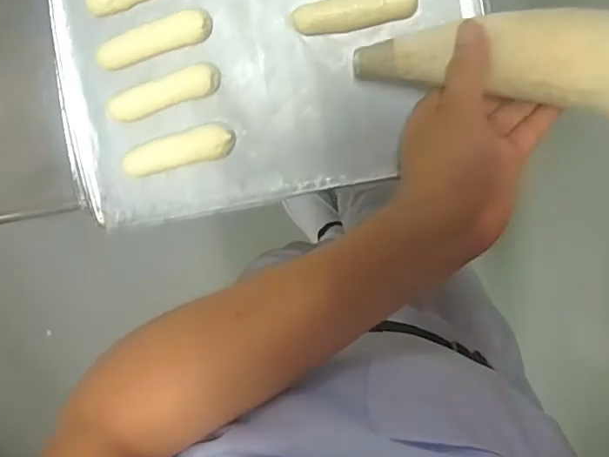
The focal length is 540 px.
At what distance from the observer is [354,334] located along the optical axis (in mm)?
313

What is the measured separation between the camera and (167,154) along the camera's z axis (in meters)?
0.40

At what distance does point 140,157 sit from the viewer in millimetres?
400

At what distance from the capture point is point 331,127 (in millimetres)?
385

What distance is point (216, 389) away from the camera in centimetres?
29.4

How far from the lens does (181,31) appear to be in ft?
1.19

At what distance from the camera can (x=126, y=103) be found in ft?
1.24

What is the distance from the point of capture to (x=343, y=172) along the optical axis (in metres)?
0.39

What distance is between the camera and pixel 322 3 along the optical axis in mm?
355
